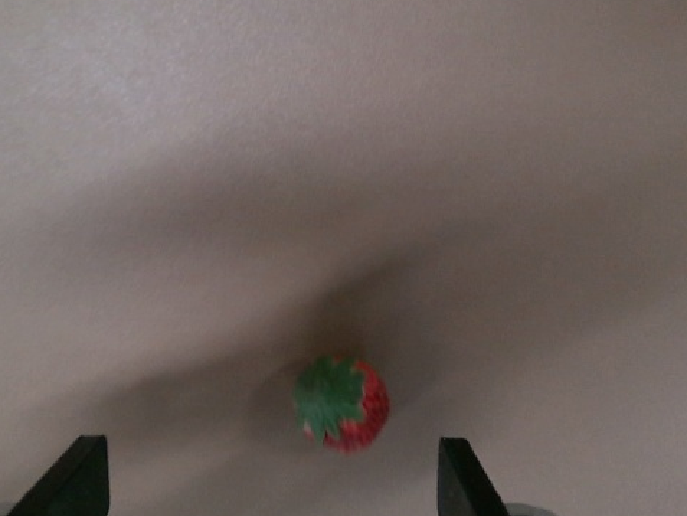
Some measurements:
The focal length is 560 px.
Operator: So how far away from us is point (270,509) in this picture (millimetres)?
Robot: 205 mm
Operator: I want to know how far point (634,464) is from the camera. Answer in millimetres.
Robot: 236 mm
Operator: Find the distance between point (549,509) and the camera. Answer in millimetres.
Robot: 231 mm
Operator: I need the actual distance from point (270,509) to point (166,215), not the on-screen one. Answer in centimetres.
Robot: 11.3 cm
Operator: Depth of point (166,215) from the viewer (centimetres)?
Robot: 17.8 cm
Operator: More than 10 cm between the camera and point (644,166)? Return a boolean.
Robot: true
